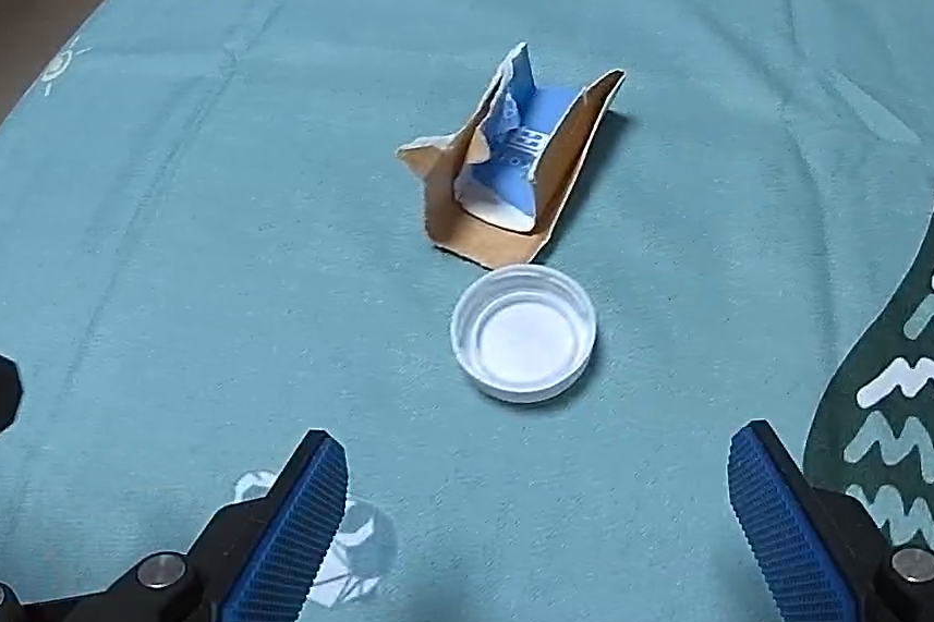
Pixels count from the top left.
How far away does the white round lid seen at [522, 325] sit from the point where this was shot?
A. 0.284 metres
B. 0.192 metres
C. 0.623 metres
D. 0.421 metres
B
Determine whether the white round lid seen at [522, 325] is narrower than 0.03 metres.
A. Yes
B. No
B
